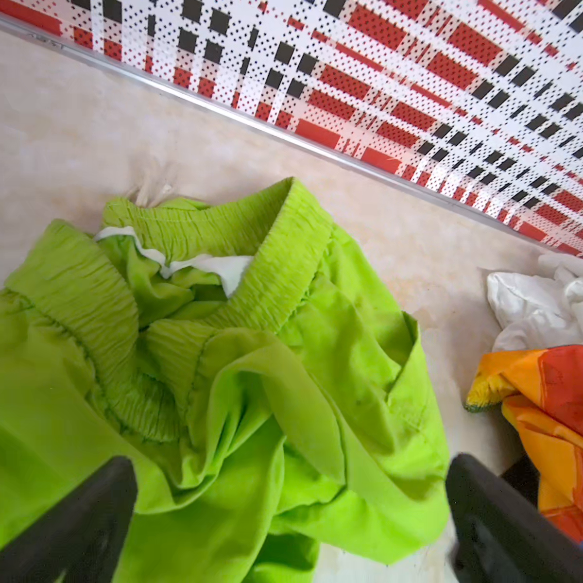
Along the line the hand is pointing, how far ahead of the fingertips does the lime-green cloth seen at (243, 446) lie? 2.6 in
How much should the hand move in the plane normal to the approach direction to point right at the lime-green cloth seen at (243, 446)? left: 1.0 in; down: 2.7 in
